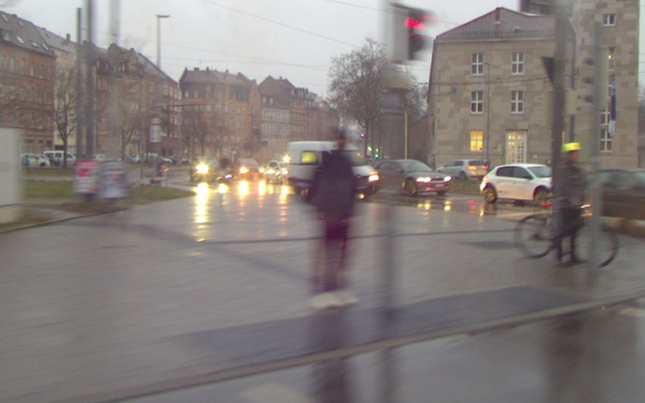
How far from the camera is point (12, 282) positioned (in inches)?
286

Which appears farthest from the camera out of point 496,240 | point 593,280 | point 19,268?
point 496,240

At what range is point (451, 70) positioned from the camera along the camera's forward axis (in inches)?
2646

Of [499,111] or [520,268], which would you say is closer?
[520,268]

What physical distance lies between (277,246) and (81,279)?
12.8 ft

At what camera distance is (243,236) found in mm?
12354

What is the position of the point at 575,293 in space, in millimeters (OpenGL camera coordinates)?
(2963, -1036, -8666)

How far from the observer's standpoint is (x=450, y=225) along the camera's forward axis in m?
15.9

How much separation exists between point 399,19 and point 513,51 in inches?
2459

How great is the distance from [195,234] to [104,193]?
16.7 ft

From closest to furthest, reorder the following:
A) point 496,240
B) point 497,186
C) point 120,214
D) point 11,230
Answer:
point 11,230, point 496,240, point 120,214, point 497,186

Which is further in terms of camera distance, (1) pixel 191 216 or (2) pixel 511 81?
(2) pixel 511 81

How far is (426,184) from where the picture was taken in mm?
31276

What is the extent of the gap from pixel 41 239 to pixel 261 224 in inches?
197

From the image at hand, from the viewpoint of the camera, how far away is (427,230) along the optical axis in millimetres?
14646

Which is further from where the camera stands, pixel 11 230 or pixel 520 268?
pixel 11 230

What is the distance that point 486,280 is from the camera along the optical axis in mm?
9224

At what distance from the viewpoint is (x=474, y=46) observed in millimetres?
66776

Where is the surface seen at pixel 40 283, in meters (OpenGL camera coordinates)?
(-3.11, -0.87, -7.35)

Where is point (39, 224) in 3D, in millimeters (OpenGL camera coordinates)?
(-5492, -438, -12903)

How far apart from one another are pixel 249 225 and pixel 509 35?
2247 inches

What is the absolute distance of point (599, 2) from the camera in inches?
2507

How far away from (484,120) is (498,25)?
29.2 ft
